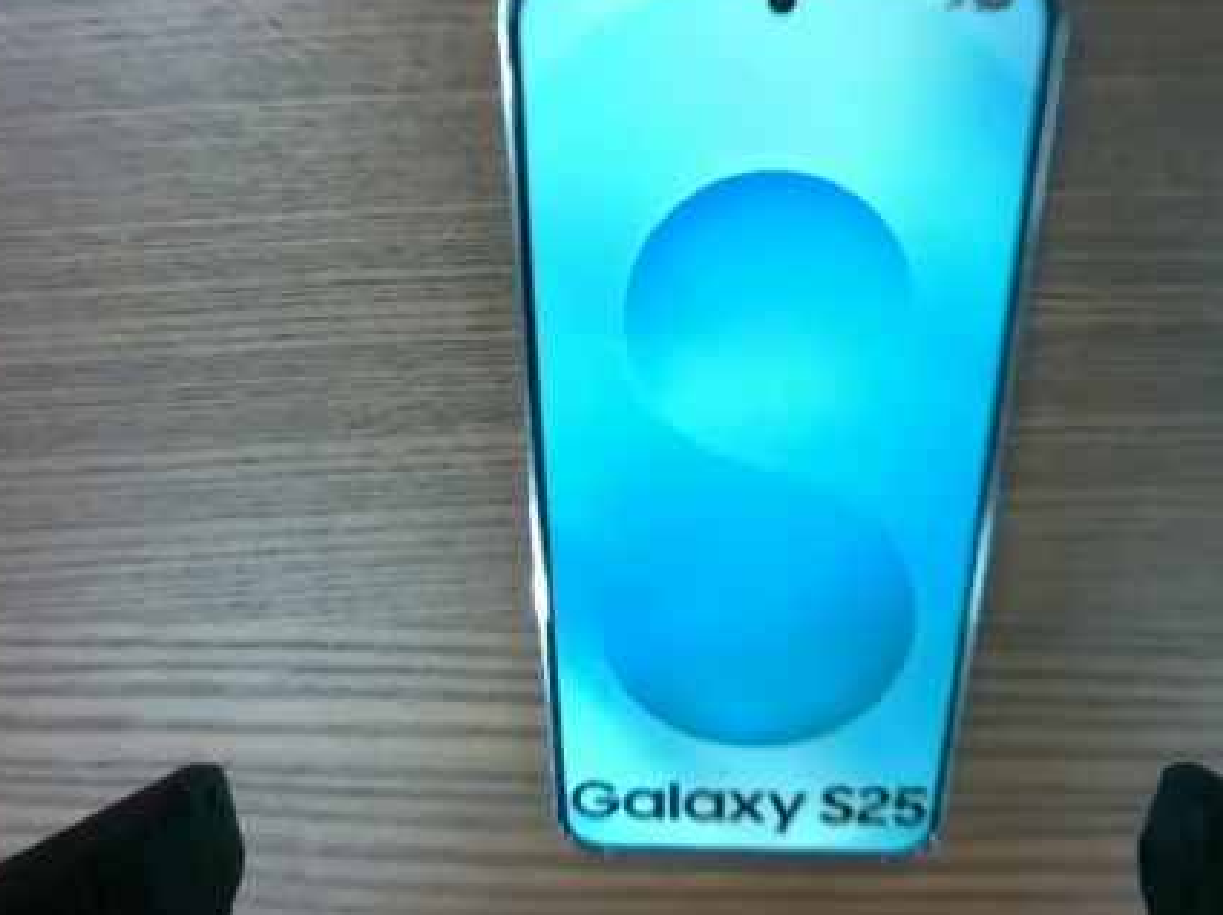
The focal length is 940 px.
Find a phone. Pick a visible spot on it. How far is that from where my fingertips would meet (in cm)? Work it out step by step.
Where the fingertips would meet: pixel (689, 815), depth ≈ 9.5 cm
Phone: pixel (784, 122), depth ≈ 11.9 cm
Ahead = object depth − fingertip depth = 11.9 − 9.5 = 2.4 cm
Right of the fingertips ≈ 1.2 cm
Down from the fingertips ≈ -8.0 cm
Total distance = √(ahead² + right² + down²) = √(2.4² + 1.2² + (-8.0)²) = 8.4 cm
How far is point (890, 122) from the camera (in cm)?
11.9
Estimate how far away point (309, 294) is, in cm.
13.8
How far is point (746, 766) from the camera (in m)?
0.16
